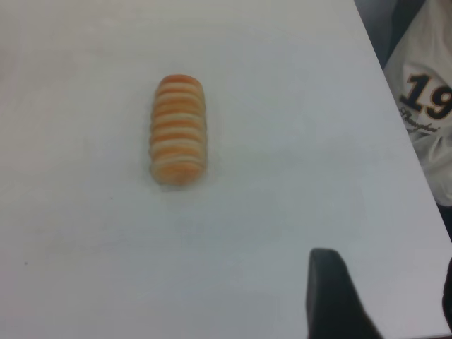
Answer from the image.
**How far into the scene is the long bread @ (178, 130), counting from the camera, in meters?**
Approximately 0.470 meters.

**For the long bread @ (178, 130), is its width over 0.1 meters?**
no

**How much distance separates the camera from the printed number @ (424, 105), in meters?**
It's about 0.656 meters away.

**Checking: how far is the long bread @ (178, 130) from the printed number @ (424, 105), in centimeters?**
Roughly 40.3 centimeters.

